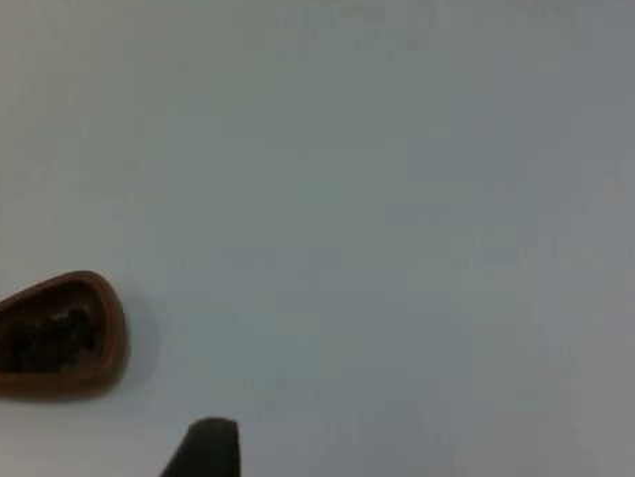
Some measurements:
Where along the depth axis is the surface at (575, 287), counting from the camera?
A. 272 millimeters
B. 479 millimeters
B

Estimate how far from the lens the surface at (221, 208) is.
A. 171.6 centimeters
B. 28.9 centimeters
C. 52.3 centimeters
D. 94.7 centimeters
C

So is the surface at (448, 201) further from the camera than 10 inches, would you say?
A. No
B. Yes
B

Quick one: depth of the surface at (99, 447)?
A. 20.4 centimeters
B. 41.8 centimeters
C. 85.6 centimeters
B

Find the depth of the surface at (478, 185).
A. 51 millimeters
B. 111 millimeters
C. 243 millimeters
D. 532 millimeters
D

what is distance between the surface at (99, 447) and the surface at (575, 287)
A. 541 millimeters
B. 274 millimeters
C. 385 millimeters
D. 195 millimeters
B

